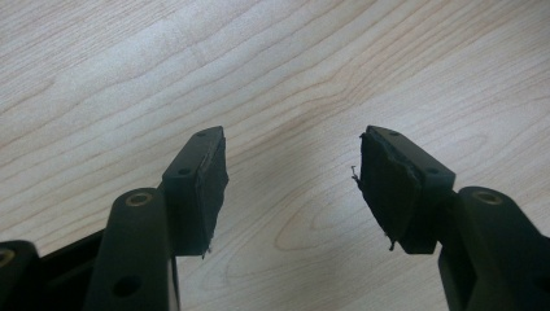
i need the depth for the point at (415, 48)
Answer in a sentence.
I'd estimate 5.8 in.
Determine the distance from the point at (304, 145) to the point at (114, 222). Tell me briefly.
About 3.9 in.
Find the depth of the point at (293, 280). Tell me briefly.
Close to 5.9 in.
The point at (114, 222): more than 6 in from the lens or not? Yes or no?
no
What's the depth to the point at (304, 145)? Tell me briefly.
About 5.8 in.
the point at (201, 183) further from lens than the point at (394, 75)
Yes or no?
no
The point at (490, 100): more than 2 in from the lens or not? Yes or no?
yes
